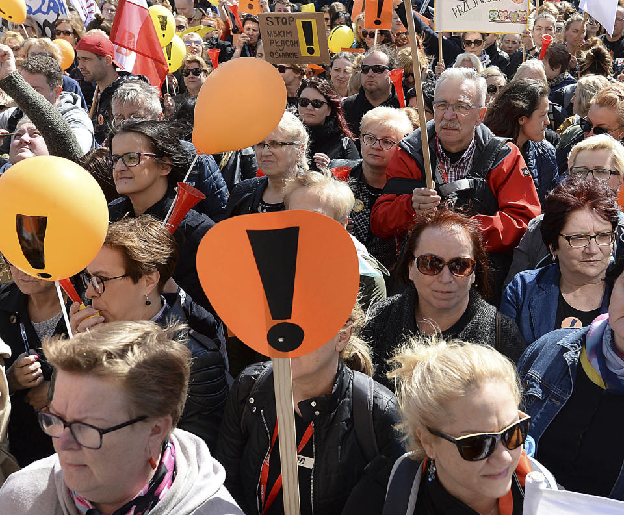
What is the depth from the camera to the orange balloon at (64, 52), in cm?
778.1
